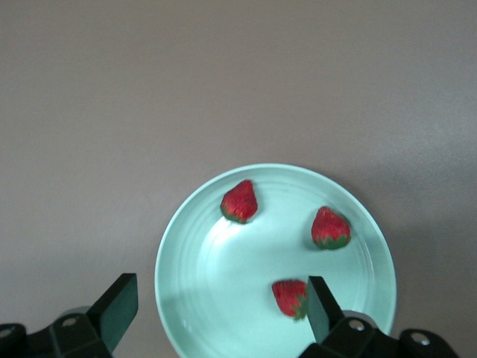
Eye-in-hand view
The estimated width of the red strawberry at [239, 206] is 3.2 centimetres.
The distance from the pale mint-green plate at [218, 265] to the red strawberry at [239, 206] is 6.5 centimetres.
